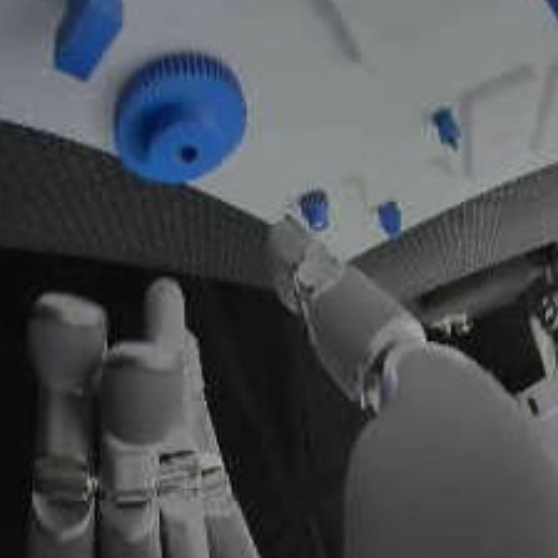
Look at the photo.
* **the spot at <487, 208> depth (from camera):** 375 millimetres
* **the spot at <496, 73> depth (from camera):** 174 millimetres
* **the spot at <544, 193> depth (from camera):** 359 millimetres
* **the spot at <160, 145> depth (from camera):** 138 millimetres
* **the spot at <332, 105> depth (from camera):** 182 millimetres
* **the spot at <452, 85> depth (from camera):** 182 millimetres
